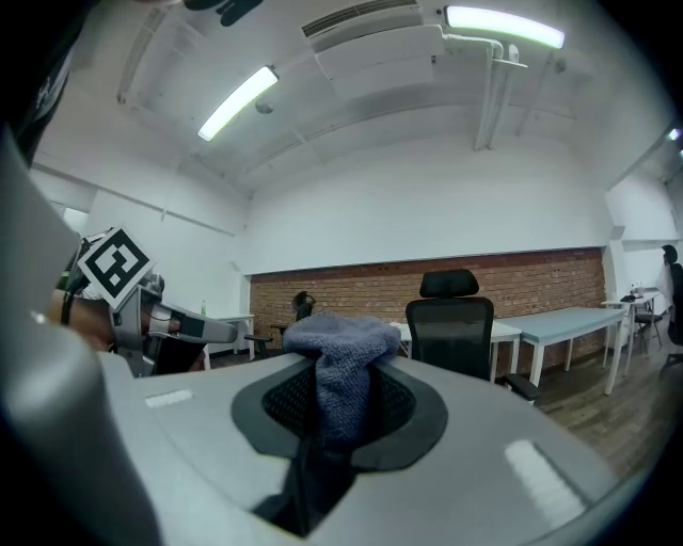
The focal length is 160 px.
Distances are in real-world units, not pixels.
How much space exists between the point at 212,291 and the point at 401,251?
108.42 inches

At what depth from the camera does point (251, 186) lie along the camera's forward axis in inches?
102.60

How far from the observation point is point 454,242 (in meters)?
1.392

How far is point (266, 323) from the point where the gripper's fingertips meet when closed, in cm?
269.1

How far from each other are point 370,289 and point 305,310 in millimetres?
793

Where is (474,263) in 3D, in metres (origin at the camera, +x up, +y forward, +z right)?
(0.094, 1.385, 1.313)

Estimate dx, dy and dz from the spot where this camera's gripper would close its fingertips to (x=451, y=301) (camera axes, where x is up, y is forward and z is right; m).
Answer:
(-0.108, 0.716, 0.620)

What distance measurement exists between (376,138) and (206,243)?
2.906 m

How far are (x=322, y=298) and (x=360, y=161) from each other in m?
1.881

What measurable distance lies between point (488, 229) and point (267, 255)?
283.7 cm

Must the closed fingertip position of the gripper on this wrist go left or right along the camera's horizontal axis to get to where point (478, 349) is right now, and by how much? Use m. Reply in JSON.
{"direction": "right", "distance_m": 0.718}

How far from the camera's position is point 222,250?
2.311 metres

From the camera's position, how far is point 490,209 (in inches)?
49.38

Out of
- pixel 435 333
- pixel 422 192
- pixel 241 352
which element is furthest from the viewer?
pixel 241 352

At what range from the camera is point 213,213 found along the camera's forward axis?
7.053 feet

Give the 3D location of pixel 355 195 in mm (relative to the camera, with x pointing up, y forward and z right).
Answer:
(951, 1867, 135)

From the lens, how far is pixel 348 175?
195.4 cm

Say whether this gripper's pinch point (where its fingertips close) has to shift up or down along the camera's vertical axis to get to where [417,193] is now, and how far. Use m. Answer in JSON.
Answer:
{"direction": "up", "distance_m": 0.926}

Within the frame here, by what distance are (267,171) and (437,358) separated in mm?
3218

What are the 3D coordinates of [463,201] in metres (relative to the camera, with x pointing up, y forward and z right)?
(0.751, 1.377, 1.233)

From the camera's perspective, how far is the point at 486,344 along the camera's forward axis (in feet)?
2.157

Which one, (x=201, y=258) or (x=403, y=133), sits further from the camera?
(x=201, y=258)

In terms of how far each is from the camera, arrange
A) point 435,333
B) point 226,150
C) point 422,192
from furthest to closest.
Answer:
point 226,150 > point 422,192 > point 435,333

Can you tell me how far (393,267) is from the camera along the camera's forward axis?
172.1 cm

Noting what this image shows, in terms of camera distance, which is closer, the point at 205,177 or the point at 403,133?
the point at 403,133

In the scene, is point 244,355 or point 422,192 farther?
point 244,355

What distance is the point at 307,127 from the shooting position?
1622mm
